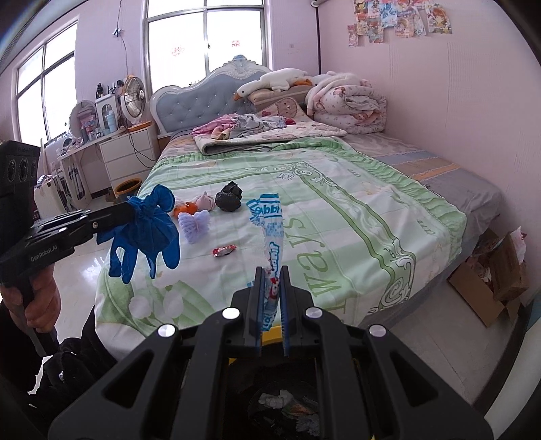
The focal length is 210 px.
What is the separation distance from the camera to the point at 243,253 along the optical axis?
0.400 m

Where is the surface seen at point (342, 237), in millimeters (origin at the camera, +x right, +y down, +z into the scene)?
(153, 39, 433)

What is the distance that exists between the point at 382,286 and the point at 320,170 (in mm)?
530

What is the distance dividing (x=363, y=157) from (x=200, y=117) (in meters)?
1.773

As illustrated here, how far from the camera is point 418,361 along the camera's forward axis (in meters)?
0.045

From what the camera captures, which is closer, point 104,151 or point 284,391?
point 284,391

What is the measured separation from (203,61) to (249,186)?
224.1 centimetres

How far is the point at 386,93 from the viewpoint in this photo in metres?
1.397

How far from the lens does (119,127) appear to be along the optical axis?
5.193 ft

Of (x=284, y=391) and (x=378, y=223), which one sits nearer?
(x=284, y=391)

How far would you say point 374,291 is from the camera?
1.068ft

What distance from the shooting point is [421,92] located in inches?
41.58

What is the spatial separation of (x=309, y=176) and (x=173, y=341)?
0.702 meters

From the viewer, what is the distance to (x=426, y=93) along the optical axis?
101.9 centimetres

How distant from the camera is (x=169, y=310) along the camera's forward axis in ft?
0.979

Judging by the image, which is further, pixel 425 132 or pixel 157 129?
pixel 157 129

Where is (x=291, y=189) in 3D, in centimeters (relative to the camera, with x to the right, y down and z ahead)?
(5.9, -9.4, 63.2)
